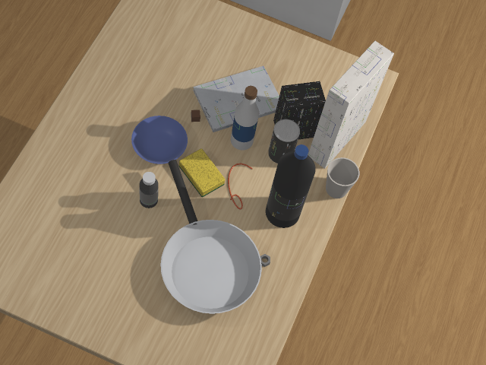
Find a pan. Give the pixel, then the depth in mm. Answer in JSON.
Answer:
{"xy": [209, 261], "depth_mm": 2128}

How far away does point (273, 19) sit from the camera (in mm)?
3615

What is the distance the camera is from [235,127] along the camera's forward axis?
7.272 feet

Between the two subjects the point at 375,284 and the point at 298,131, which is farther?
the point at 375,284

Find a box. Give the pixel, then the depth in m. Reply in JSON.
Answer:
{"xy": [301, 106], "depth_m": 2.173}

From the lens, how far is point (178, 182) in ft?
7.066

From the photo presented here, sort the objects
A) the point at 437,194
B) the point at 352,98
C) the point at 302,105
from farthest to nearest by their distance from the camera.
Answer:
1. the point at 437,194
2. the point at 302,105
3. the point at 352,98

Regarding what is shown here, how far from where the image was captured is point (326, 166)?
2.277m

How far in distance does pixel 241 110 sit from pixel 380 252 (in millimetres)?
1206

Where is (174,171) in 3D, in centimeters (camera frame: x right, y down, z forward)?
(-16.9, -2.7, 216.1)

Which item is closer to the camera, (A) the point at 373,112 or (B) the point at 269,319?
(B) the point at 269,319

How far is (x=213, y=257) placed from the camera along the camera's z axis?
213.3 centimetres

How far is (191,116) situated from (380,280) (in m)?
1.146

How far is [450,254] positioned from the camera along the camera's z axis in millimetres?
3186

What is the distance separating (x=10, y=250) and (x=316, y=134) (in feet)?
2.618

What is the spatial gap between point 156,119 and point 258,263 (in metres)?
0.475

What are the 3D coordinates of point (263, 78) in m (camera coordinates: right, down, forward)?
(0.055, -0.282, 2.384)

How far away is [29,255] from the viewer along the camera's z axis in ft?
6.871

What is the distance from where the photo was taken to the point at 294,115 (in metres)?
2.205
